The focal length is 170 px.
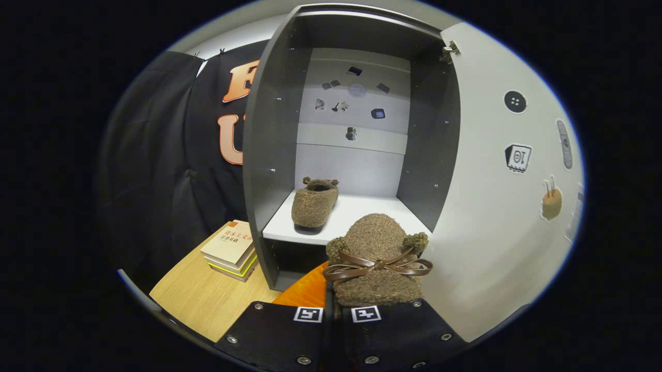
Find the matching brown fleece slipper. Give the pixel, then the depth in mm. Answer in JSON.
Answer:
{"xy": [314, 202], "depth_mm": 278}

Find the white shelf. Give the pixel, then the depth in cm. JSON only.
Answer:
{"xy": [360, 212], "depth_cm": 40.8}

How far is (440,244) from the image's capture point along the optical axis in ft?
0.836

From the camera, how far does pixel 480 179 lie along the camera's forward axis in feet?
0.590

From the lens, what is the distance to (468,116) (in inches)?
7.52

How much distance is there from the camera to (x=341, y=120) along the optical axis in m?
0.474

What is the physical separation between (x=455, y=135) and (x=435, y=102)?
135 millimetres

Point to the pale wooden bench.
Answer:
(201,299)

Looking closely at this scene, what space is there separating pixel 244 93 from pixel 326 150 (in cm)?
59.7

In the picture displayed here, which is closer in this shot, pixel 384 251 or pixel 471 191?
pixel 384 251

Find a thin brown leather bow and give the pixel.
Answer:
(379, 265)

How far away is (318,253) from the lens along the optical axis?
48.3 centimetres

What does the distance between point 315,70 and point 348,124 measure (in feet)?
0.843

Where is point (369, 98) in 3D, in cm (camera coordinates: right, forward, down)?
(10.4, 45.0, -34.2)

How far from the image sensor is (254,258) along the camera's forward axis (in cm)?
50.1

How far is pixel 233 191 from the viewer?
79.0 cm

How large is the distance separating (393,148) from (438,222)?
12.44 inches

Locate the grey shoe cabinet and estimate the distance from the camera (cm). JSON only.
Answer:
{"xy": [269, 154], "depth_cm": 29.4}

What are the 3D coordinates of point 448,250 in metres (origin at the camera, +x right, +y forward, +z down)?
(0.193, 0.228, 0.114)

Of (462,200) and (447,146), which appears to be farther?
(447,146)

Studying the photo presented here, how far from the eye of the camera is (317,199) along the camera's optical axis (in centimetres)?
28.0
